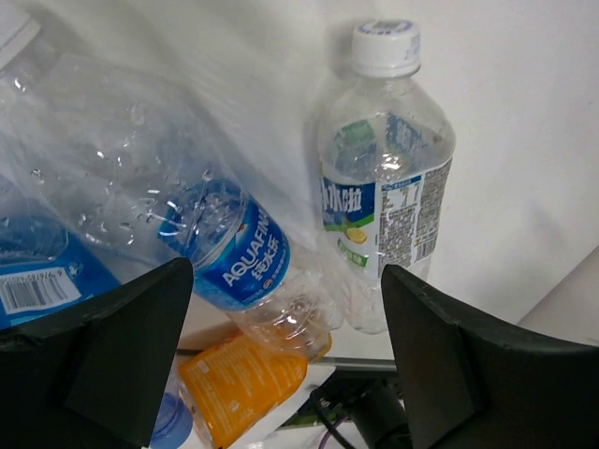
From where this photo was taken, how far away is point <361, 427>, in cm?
43.5 cm
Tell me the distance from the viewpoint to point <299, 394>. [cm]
39.6 cm
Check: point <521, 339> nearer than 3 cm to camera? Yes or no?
no
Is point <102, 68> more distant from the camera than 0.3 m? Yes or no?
no
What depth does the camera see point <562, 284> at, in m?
0.605 m
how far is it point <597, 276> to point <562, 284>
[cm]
4.9 cm
